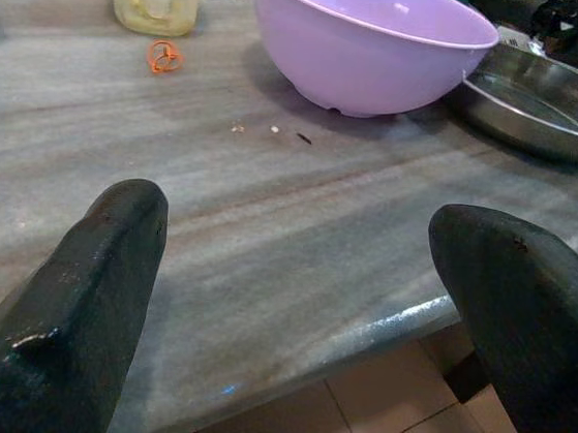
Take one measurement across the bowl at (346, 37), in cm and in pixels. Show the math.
Real span ≈ 11.8 cm
Endpoints: (255, 7), (463, 76)
Span in pixels = sqrt((463 - 255)^2 + (76 - 7)^2) = 219 px
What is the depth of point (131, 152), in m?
0.184
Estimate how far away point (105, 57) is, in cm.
24.5
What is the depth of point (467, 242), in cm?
9.0
